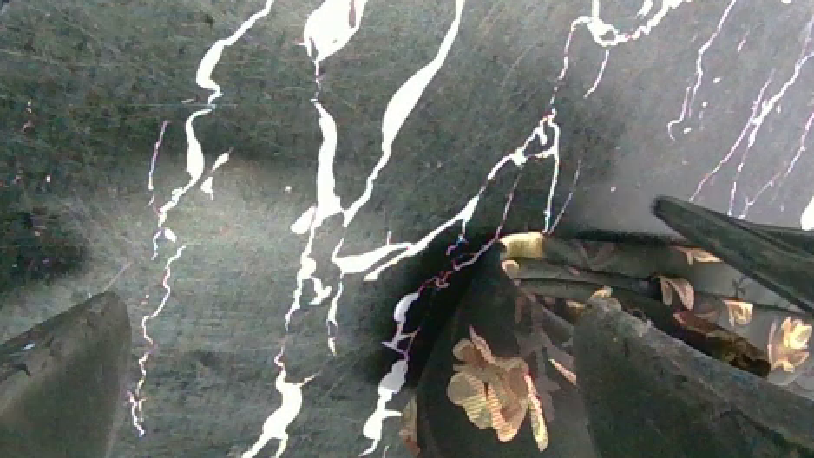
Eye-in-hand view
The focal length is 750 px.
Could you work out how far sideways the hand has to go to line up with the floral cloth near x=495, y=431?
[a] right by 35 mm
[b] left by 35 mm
a
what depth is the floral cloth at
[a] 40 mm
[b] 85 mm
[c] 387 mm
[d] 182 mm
d
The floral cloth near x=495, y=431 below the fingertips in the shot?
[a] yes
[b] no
a
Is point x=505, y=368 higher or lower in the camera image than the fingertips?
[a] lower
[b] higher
a
